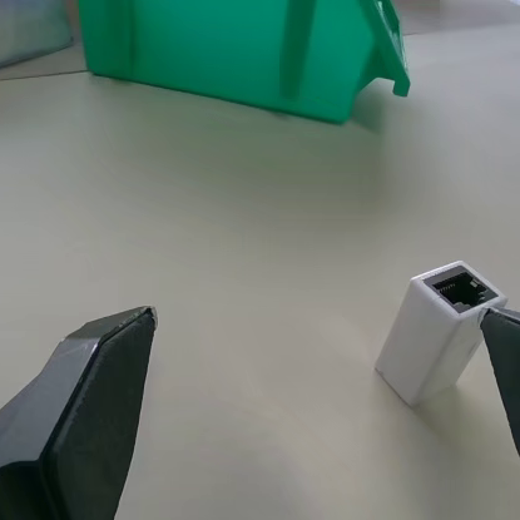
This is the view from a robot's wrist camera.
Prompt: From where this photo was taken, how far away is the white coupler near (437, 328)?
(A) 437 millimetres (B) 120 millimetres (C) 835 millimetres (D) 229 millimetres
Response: B

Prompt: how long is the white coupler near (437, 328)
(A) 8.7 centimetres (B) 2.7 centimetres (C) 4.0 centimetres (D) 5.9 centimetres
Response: C

